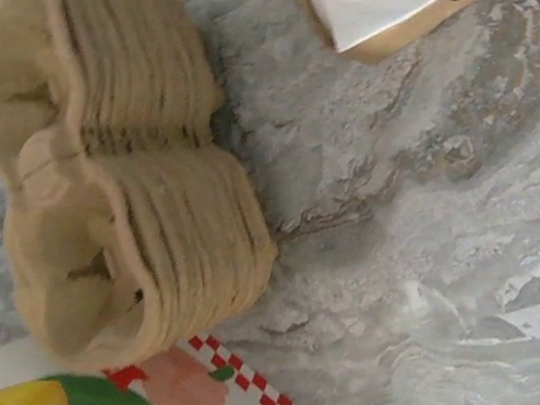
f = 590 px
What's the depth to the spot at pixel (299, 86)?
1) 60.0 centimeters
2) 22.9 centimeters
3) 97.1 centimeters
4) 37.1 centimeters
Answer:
4
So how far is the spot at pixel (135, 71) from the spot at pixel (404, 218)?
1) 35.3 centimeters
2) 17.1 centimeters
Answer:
2
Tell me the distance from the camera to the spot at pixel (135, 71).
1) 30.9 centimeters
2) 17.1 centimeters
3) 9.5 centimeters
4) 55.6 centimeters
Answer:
1
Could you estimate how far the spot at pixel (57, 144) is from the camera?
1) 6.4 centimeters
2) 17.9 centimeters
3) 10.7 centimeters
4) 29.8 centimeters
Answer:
4
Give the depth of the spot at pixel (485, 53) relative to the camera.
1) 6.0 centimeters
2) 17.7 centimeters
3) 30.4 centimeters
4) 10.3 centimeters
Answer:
3
